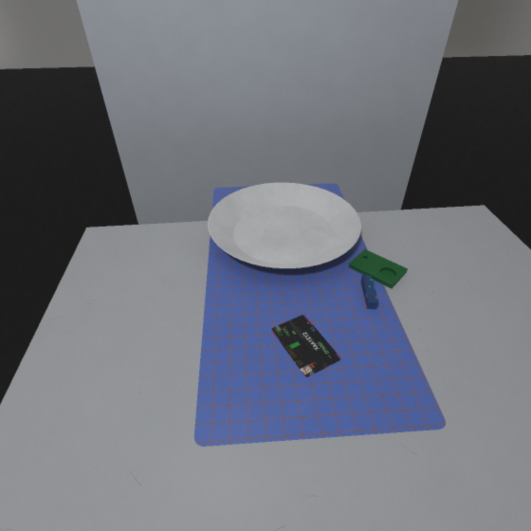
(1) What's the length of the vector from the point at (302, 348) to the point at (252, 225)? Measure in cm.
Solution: 28.1
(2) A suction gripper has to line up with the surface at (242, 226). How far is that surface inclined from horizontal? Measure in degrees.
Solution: 1
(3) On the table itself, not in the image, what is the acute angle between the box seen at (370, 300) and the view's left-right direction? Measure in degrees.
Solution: 88
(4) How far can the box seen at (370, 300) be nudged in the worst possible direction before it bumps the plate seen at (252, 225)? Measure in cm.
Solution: 4.3
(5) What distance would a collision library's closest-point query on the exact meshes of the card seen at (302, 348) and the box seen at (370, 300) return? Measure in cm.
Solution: 8.3
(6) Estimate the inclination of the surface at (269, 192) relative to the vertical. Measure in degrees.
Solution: 56
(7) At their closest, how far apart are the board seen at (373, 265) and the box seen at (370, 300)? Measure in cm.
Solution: 0.9
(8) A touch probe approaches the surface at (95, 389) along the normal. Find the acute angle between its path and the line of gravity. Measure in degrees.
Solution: 0
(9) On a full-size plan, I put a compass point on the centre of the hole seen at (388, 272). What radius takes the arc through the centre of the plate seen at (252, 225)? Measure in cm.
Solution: 19.5
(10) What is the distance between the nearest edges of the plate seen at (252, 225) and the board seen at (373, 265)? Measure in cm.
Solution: 2.3
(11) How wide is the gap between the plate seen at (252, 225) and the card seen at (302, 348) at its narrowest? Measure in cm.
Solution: 7.0
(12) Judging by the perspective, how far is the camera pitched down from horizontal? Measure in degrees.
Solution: 41
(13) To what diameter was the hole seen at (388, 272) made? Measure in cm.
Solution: 2.5
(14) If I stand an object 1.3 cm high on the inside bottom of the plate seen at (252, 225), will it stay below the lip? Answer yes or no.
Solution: yes
